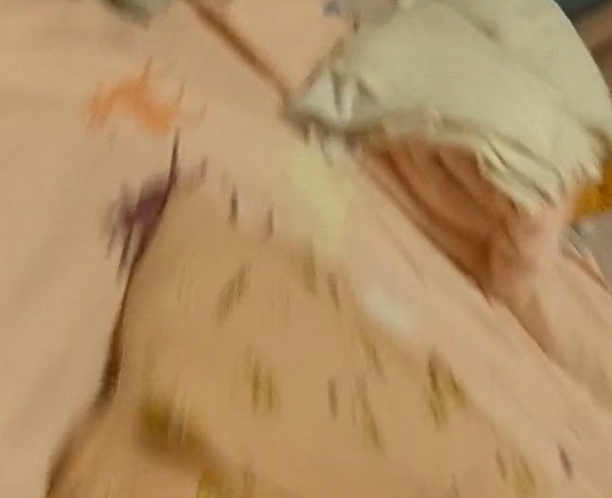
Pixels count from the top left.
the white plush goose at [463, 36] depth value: 555 millimetres
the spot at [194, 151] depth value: 353 millimetres
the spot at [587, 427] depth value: 600 millimetres
